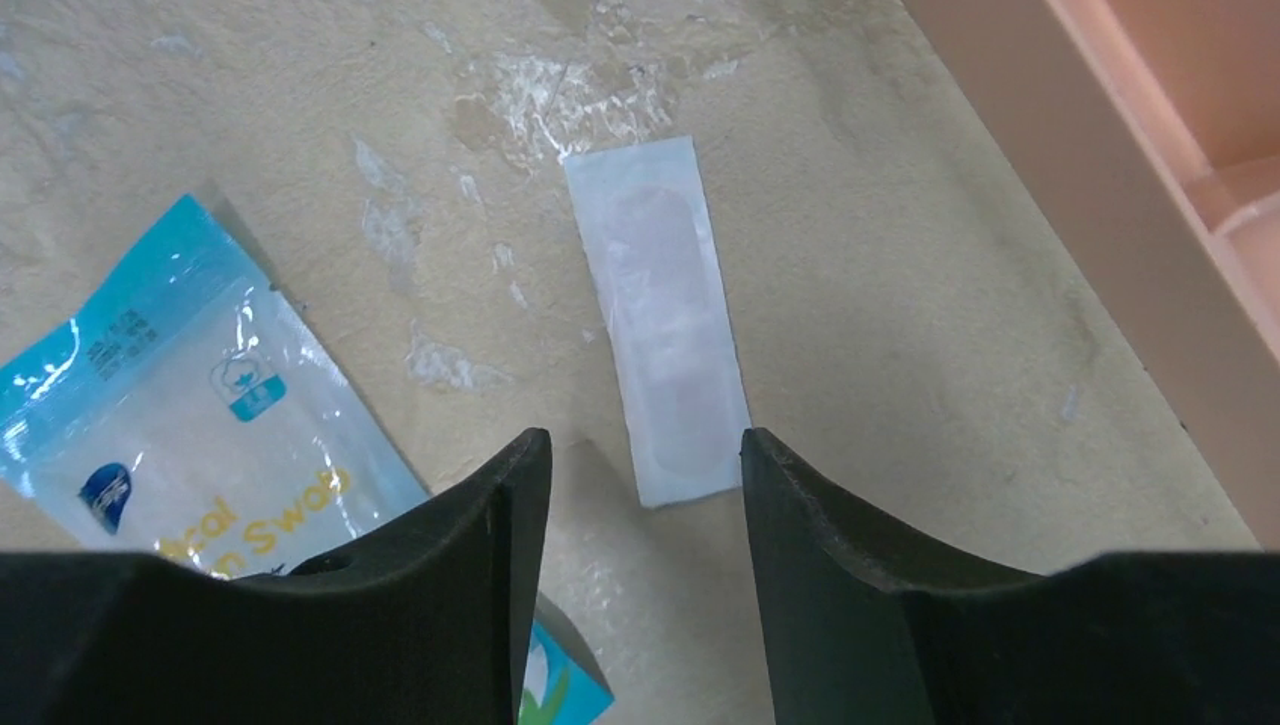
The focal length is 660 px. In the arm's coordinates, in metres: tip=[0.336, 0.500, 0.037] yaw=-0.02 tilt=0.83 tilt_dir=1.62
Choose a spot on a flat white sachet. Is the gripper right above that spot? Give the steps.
Flat white sachet: at (664, 340)
Going straight down, the gripper lands at: (651, 426)
Offset right in the image ≈ 0.004 m
Offset up in the image ≈ 0.022 m
Image right, in the arm's axes = (cos(yaw), sin(yaw)) = (cos(-0.02), sin(-0.02)) = (1.000, -0.020)
Image up, in the arm's axes = (-sin(yaw), cos(yaw)) = (0.020, 1.000)
Move = offset right × image right + offset up × image up = 0.004 × (1.000, -0.020) + 0.022 × (0.020, 1.000) = (0.004, 0.022) m
Target = tip + move = (0.336, 0.500) + (0.004, 0.022) = (0.340, 0.522) m
Length of the move = √(0.004² + 0.022²) = 0.022 m
Lined up (within 0.02 m)? 0.022 ≥ 0.02, so no
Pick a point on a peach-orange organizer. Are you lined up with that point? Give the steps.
Peach-orange organizer: at (1147, 182)
Going straight down, the gripper lands at: (651, 426)
Offset right in the image ≈ 0.096 m
Offset up in the image ≈ 0.053 m
Image right, in the arm's axes = (cos(yaw), sin(yaw)) = (cos(-0.02), sin(-0.02)) = (1.000, -0.020)
Image up, in the arm's axes = (-sin(yaw), cos(yaw)) = (0.020, 1.000)
Move = offset right × image right + offset up × image up = 0.096 × (1.000, -0.020) + 0.053 × (0.020, 1.000) = (0.097, 0.051) m
Target = tip + move = (0.336, 0.500) + (0.097, 0.051) = (0.433, 0.551) m
Length of the move = √(0.097² + 0.051²) = 0.110 m
Lined up (within 0.02 m)? 0.110 ≥ 0.02, so no
